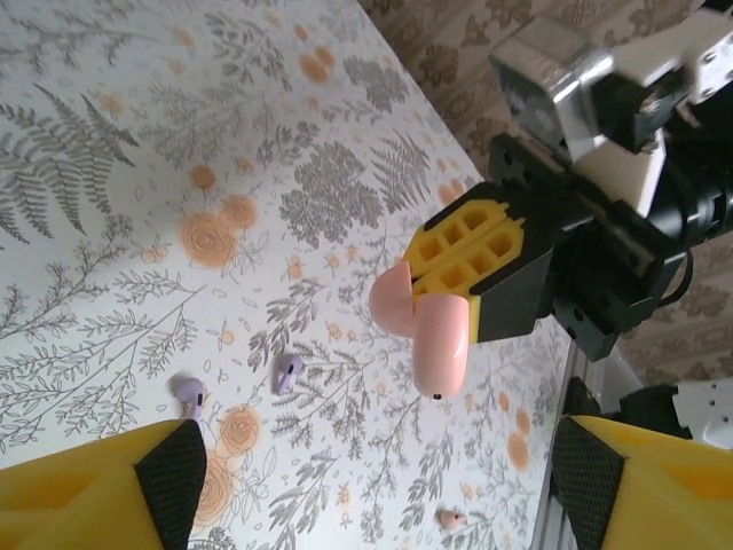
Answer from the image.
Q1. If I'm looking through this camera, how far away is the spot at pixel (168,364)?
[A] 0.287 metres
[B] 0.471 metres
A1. [A] 0.287 metres

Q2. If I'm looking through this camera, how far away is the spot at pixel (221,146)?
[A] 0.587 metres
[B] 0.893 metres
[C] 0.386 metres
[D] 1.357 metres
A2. [C] 0.386 metres

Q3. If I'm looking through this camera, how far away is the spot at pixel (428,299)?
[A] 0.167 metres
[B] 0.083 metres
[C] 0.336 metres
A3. [A] 0.167 metres

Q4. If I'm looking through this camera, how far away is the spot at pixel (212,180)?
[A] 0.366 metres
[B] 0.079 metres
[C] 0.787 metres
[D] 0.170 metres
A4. [A] 0.366 metres

